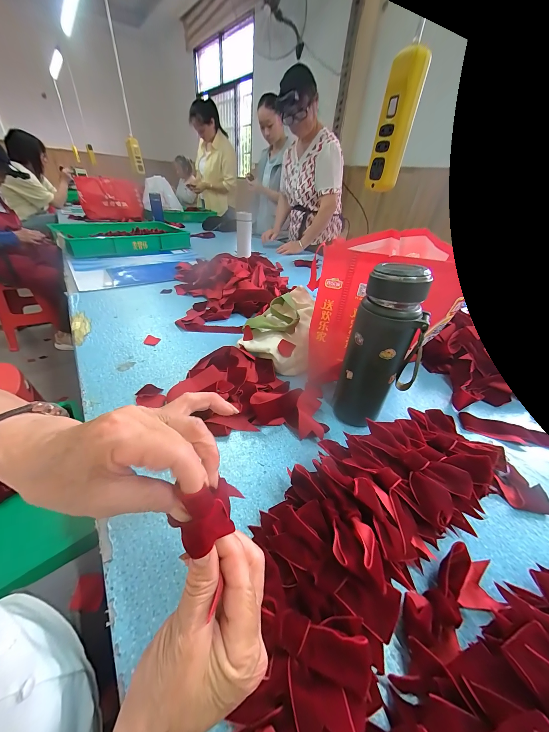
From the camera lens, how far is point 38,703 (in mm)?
189

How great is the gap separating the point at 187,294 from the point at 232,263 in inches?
7.22

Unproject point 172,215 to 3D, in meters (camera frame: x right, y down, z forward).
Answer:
(-0.846, -1.254, 2.107)

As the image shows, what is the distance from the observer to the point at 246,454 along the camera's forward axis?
0.37 m

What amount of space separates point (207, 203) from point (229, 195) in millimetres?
217

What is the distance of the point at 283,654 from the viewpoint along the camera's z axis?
203mm

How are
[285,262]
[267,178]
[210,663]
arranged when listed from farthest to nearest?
[267,178], [285,262], [210,663]

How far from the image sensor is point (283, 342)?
0.52 m

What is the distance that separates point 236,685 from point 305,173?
1606 millimetres

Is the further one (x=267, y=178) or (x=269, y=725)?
(x=267, y=178)

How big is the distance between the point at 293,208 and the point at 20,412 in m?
1.57

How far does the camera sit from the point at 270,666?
199mm

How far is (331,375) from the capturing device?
1.609ft

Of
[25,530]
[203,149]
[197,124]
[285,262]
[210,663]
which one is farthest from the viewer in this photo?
[203,149]

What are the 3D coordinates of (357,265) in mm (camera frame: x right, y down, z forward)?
(136, -164, 414)

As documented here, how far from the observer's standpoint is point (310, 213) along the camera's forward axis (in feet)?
4.54

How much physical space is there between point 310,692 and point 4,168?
2.24 m

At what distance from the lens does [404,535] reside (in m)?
0.25

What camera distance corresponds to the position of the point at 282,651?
20.3 cm

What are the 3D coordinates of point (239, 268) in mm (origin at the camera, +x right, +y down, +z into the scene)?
(-118, -323, 842)

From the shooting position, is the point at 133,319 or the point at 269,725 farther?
the point at 133,319

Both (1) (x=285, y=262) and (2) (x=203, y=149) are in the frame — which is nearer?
(1) (x=285, y=262)

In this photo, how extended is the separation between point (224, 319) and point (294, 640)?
2.141ft
